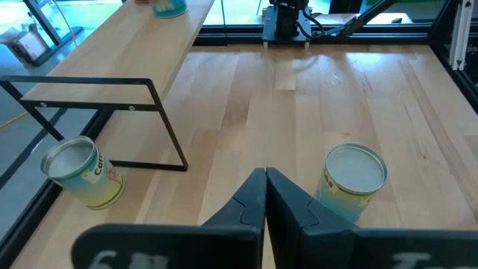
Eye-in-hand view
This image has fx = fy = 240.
**sideways offset the black frame rail at (28,104) vs gripper
Use centimeters. Return JSON. Count left as positive.**
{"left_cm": 29.9}

**Estimate the left/right move needed to align the gripper with the blue-labelled can at (77,167). Use centimeters. Return JSON. Use signs: + is left.**
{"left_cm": 23.0}

**The blue-labelled can at (77,167): how far in front of the fingers, along the direction the hand points in centimeters? Return JSON.**
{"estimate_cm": 19.0}

**Would the hand remain short of the black frame rail at (28,104) following a 10 centimeters forward move along its axis? Return JSON.**
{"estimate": true}

